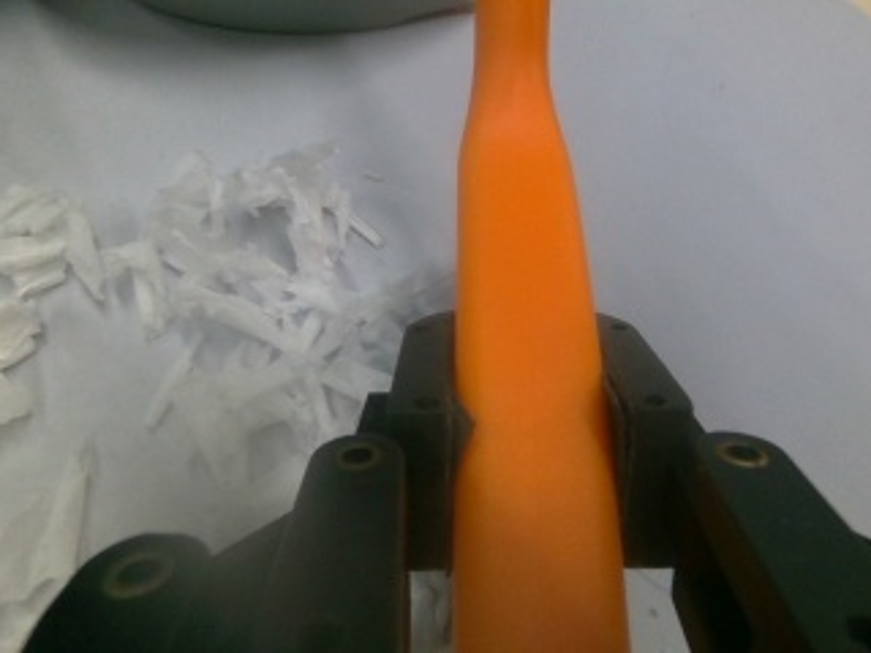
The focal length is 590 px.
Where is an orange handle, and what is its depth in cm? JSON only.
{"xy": [540, 602], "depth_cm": 7.1}
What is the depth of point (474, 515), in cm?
7.8
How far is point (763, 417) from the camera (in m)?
0.165
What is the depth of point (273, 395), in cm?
15.7
